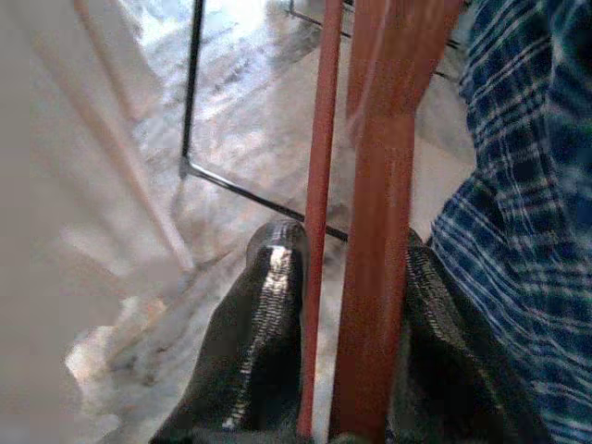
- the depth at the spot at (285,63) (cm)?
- Depth: 100.2 centimeters.
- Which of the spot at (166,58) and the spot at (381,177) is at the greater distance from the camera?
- The spot at (166,58), I'd say.
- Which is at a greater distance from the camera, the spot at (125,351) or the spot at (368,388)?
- The spot at (125,351), I'd say.
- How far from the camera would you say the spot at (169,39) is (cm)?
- I'd say 96.4 centimeters.
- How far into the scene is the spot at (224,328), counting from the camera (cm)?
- About 6.2 centimeters.
